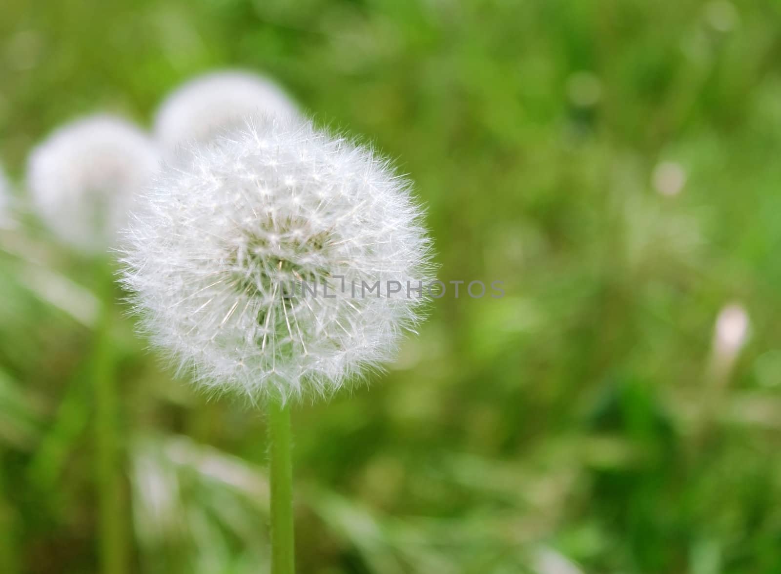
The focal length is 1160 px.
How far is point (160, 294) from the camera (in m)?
0.19
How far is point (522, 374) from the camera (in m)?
0.36
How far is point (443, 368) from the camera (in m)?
0.37
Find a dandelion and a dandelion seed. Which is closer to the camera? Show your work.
Dandelion: pixel (217, 105), depth ≈ 31.1 cm
Dandelion seed: pixel (272, 248), depth ≈ 18.6 cm
Comparison: 18.6 < 31.1
Closer: dandelion seed
